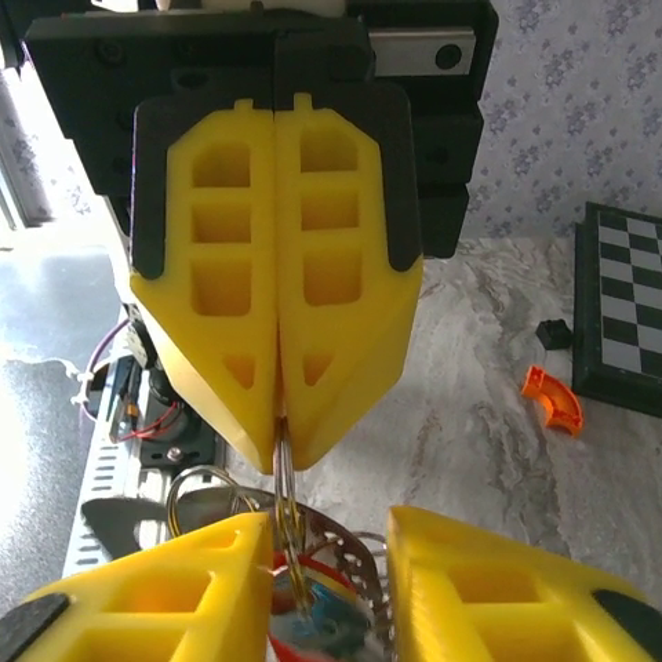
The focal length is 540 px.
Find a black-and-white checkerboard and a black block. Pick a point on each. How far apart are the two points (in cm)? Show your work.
Black-and-white checkerboard: at (661, 317), depth ~ 64.1 cm
Black block: at (552, 333), depth ~ 64.8 cm
Offset in the image plane ~ 13.0 cm
Depth offset = 64.8 - 64.1 = 0.7 cm
Straight-line distance = sqrt(offset in the image plane**2 + depth offset**2) = sqrt(13.0**2 + 0.7**2) = 13.0 cm
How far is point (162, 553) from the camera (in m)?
0.07
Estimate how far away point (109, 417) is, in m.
0.53
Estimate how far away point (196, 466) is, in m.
0.51
